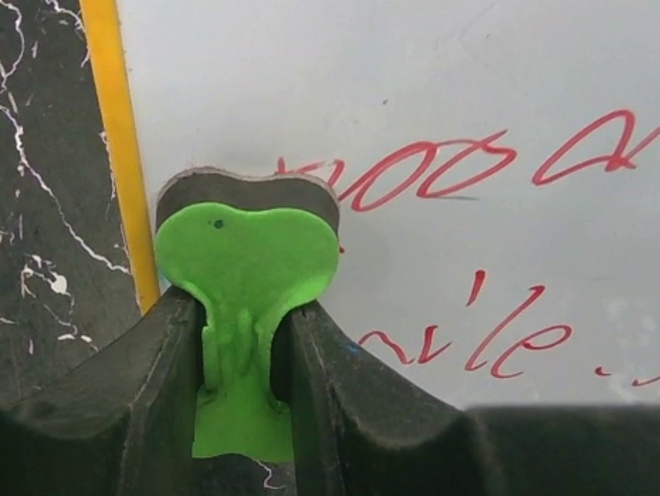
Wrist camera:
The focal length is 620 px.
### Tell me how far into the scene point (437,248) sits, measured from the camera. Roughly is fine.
14 centimeters

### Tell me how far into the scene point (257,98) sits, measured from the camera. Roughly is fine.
11 centimeters

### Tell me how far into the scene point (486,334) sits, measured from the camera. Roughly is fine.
17 centimeters

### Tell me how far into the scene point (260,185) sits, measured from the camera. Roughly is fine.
12 centimeters

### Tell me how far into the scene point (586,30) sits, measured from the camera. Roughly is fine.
11 centimeters

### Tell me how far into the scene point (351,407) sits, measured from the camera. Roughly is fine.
8 centimeters

